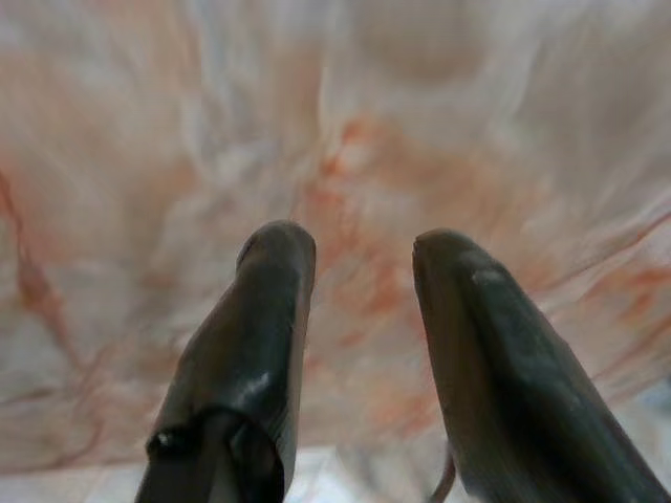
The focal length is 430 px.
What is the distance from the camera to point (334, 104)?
0.186m

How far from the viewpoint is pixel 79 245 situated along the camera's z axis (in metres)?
0.223

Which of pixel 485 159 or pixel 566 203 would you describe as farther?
pixel 566 203

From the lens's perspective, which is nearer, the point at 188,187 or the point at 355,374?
the point at 188,187

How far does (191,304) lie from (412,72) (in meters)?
0.194

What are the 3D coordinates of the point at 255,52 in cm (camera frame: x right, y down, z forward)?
(-3.0, -7.3, 16.3)

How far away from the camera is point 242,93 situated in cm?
17.4

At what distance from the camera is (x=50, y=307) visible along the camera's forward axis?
0.259 metres

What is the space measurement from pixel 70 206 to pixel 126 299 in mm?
79

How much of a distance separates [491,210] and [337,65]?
5.55 inches

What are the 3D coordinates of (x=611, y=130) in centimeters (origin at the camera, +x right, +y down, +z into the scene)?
(15.3, -6.2, 23.2)

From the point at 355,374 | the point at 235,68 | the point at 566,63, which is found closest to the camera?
the point at 235,68

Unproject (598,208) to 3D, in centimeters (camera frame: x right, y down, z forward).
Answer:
(17.8, -2.4, 28.4)

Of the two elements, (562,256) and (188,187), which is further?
(562,256)

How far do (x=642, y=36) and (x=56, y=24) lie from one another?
238 mm

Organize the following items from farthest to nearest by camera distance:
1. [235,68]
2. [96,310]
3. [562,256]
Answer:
1. [562,256]
2. [96,310]
3. [235,68]

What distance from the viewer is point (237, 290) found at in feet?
0.219

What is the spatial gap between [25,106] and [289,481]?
0.172m

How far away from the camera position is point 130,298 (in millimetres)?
262

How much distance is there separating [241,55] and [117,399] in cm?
33.1

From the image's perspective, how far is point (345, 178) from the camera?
218mm

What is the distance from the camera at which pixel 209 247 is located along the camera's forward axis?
0.239 metres

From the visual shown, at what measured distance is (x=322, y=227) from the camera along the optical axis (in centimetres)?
24.1
